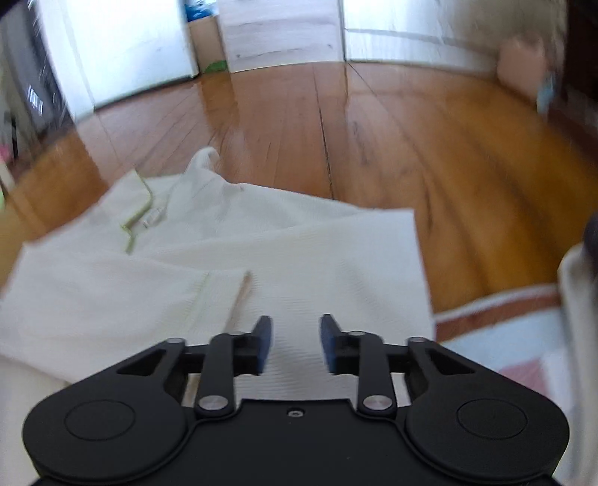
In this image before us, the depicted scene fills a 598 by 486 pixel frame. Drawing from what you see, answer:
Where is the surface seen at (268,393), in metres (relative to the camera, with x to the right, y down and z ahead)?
(-0.013, 0.084, 0.156)

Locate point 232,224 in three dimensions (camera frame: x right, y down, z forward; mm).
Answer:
(-59, -35, 277)

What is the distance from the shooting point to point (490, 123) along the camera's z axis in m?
0.436

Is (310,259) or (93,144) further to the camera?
(93,144)

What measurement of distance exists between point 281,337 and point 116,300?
167mm

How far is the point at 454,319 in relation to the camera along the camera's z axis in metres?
0.187

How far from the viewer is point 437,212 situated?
0.268 metres

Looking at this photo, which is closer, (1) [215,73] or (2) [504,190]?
(2) [504,190]

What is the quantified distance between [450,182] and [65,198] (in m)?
0.703

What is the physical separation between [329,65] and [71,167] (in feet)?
3.009

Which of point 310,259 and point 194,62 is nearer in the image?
point 310,259

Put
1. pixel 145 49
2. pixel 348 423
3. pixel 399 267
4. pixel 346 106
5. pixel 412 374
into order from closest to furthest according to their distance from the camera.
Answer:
pixel 348 423 < pixel 412 374 < pixel 399 267 < pixel 346 106 < pixel 145 49

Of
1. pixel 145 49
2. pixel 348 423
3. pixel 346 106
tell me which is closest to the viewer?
pixel 348 423

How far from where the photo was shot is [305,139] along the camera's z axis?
407mm

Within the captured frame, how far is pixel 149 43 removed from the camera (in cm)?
80.7

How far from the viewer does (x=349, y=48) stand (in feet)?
2.599

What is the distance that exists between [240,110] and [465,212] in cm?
50.5

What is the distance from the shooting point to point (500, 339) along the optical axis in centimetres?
16.7

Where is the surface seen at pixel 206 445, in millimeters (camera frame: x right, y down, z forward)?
(-17, 38, 44)

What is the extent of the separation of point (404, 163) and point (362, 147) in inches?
2.75

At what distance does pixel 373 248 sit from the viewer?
0.237 metres

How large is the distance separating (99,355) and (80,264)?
0.482 ft

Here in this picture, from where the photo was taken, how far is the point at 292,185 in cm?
32.6
